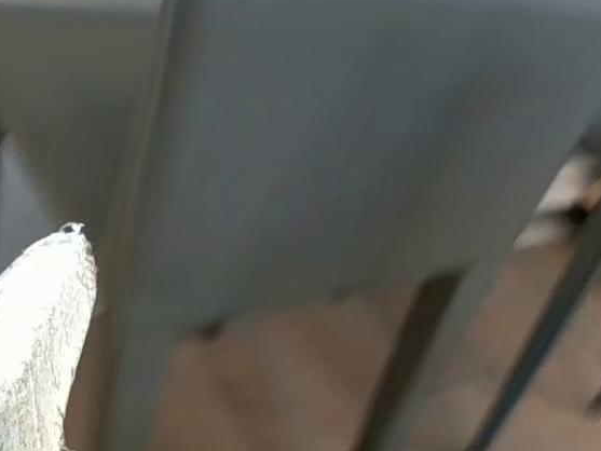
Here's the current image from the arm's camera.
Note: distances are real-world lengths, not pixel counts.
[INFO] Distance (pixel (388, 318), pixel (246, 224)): 967 mm
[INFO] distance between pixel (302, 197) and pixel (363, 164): 45 mm
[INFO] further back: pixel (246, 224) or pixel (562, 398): pixel (562, 398)
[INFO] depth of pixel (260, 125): 383 mm
